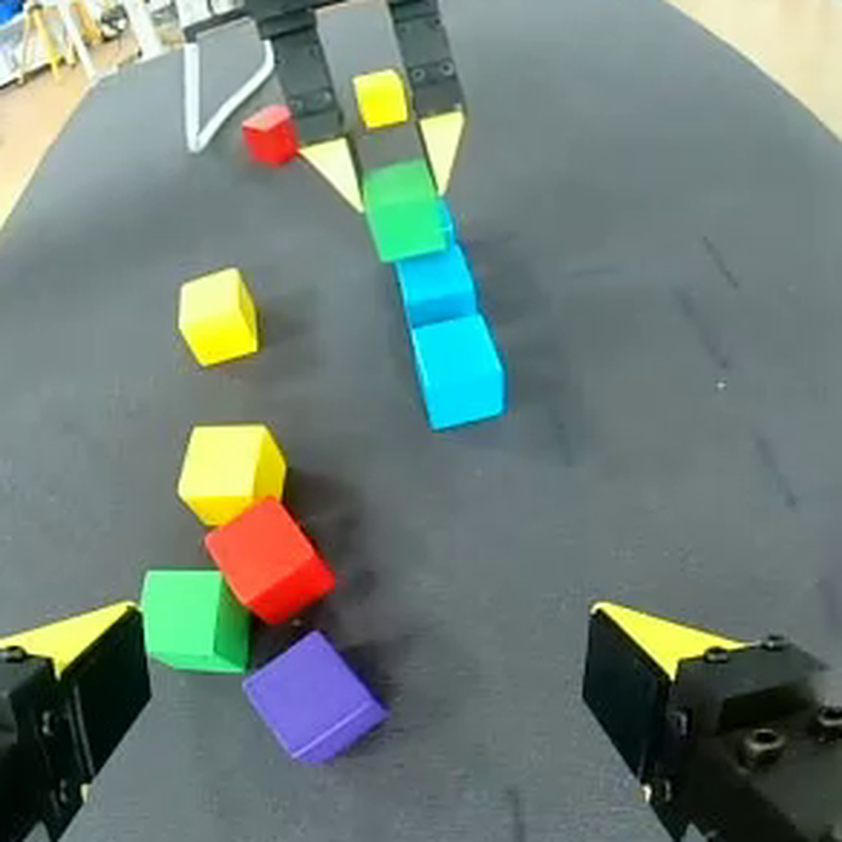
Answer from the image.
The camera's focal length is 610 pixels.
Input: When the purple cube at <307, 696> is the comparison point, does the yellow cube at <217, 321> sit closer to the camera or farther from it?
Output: Farther
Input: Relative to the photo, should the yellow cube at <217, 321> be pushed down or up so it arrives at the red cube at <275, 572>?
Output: Down
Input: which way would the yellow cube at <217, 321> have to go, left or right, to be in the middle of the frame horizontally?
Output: Right
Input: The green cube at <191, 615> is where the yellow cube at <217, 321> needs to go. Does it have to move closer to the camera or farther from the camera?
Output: Closer
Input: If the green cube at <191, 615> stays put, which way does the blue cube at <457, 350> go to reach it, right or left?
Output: Left
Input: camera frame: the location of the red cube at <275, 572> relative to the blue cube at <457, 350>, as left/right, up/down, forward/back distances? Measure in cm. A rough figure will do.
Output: 6 centimeters to the left, then 7 centimeters down, then 4 centimeters back
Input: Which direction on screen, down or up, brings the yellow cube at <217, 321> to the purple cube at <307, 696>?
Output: Down
